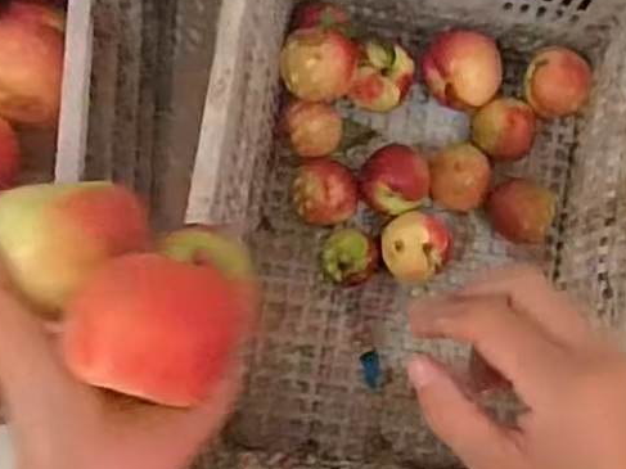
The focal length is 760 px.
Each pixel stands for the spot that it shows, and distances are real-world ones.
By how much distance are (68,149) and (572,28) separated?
18.10 inches

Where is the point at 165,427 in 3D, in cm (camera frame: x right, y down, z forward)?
(-5.7, 7.9, 32.4)

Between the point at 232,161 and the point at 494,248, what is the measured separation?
12.69 inches

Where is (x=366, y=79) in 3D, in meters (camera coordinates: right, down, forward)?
(0.058, -0.149, 0.745)

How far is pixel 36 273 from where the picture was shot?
0.343 meters

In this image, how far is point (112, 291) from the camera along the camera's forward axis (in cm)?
32.9

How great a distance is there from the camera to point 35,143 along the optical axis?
0.579 m

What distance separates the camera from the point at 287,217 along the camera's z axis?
0.787 m

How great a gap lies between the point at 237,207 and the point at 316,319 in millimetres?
210

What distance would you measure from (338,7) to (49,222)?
467 mm

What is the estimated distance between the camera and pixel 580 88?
71.0 centimetres

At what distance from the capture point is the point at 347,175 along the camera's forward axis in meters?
0.765

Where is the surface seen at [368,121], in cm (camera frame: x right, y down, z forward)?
(6.4, -11.8, 81.1)

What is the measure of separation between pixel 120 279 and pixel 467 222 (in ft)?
1.681

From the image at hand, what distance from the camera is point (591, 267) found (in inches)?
24.69

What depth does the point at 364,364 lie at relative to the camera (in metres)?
0.776

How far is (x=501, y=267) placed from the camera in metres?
0.770

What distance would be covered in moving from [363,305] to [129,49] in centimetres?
31.9
